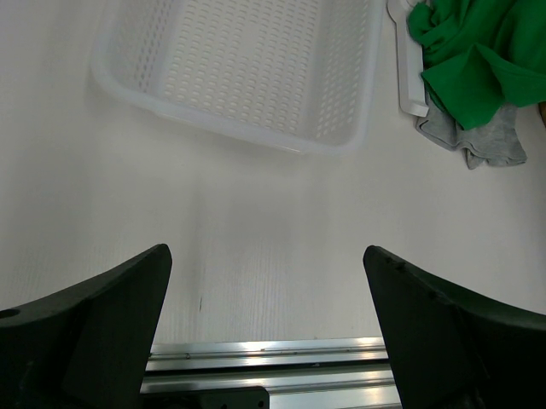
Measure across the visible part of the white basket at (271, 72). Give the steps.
Actual size ≈ 26.9 cm
Edges: (95, 76), (373, 76)
Size in the image = 373 − 95 = 278 px
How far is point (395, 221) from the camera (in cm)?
45.0
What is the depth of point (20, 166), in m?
0.34
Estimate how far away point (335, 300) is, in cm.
40.9
